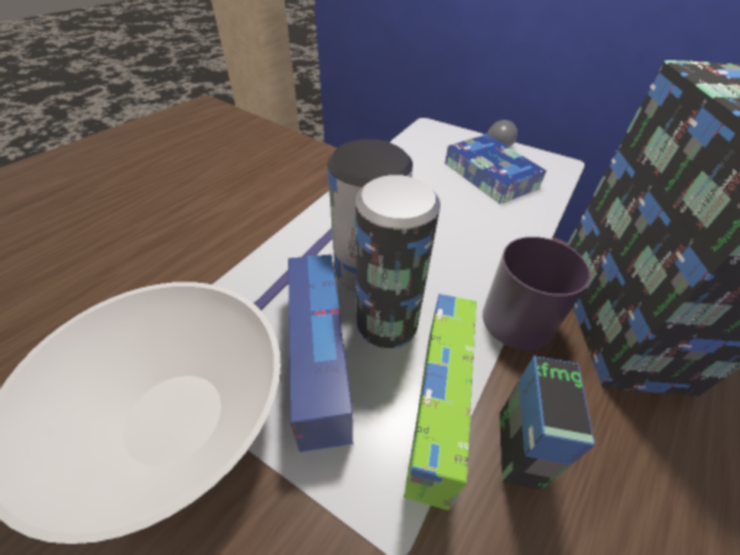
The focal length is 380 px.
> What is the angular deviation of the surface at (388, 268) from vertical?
0 deg
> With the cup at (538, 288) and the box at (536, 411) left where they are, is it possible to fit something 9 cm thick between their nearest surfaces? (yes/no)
no
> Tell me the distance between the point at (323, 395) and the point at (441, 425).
7 cm
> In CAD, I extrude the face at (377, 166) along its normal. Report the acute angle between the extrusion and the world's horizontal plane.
90 deg
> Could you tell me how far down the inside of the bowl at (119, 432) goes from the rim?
5 cm
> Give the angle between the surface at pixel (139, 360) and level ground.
44 deg
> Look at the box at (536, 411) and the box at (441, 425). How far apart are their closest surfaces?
3 cm
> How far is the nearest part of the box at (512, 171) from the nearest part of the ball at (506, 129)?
1 cm
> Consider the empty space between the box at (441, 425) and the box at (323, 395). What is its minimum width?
4 cm
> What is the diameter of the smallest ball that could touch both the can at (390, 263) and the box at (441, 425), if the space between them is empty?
1 cm
